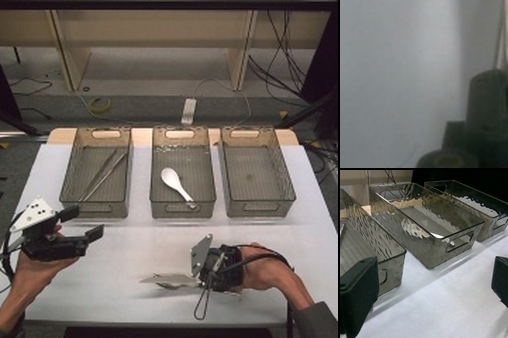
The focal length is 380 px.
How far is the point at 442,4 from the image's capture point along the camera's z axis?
0.420 ft

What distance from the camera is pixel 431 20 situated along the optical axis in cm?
12.8

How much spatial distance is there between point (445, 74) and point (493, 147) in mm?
60

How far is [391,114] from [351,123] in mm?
14

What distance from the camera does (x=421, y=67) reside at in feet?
0.423

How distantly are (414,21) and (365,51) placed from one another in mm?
19

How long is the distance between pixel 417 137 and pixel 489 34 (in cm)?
4.2

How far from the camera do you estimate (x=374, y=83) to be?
13.1 cm

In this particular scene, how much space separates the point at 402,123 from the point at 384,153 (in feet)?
0.037

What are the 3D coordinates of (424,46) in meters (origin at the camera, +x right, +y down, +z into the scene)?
(0.001, -0.013, 0.129)

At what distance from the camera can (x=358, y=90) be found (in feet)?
0.432

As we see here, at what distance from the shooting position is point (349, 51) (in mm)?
132

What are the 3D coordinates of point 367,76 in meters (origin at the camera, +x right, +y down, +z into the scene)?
(-0.018, -0.003, 0.131)

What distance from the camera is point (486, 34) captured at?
0.413 ft

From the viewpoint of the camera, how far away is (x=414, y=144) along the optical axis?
0.129m

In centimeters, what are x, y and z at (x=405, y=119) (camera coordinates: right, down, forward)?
(-0.6, 1.2, 13.0)

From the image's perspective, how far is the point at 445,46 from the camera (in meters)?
0.128
